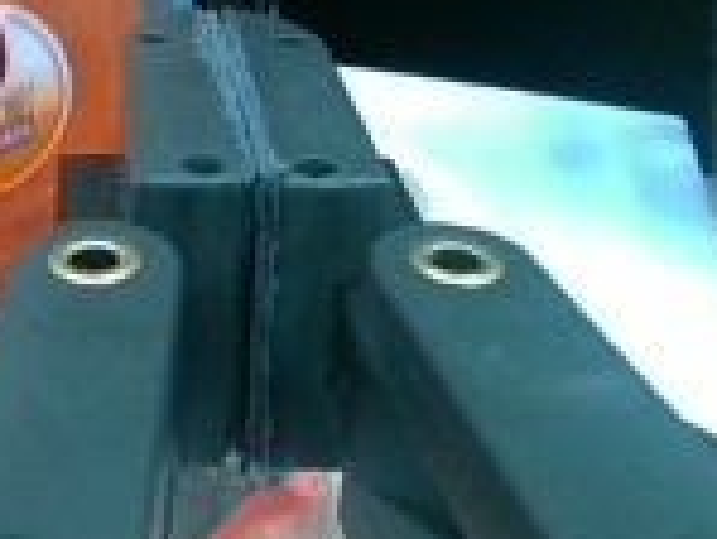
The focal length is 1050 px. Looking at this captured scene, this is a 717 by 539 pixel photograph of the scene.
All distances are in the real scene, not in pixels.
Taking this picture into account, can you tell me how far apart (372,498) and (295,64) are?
0.051 m

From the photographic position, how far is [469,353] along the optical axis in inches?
2.78

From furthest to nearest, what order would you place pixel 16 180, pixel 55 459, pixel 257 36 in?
pixel 16 180 → pixel 257 36 → pixel 55 459

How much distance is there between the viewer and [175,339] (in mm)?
70

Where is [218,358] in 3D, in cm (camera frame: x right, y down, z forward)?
(-1.2, 0.8, 9.3)

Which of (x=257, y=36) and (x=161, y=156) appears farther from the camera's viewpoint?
(x=257, y=36)

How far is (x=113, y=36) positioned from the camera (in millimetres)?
183

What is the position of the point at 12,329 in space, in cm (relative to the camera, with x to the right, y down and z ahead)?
(-2.3, 0.4, 6.7)

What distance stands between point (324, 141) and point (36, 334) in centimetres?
3.8

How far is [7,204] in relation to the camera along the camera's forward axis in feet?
0.596

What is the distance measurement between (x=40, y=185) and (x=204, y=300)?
0.347ft

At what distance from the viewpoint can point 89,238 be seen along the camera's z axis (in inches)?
3.09

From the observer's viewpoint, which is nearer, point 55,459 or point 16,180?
point 55,459

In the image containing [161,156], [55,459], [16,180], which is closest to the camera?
[55,459]

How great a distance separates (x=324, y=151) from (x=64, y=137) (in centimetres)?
10.4

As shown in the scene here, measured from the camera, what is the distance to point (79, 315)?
0.229 feet

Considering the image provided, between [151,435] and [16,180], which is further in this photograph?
[16,180]

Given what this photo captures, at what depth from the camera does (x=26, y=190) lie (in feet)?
0.600

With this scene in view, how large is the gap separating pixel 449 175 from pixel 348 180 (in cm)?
29.3

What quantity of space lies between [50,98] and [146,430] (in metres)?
0.132

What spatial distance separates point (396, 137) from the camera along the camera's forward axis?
1.281ft

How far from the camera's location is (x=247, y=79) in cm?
10.9

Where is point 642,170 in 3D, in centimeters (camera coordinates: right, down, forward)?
(9.8, -3.6, 39.6)
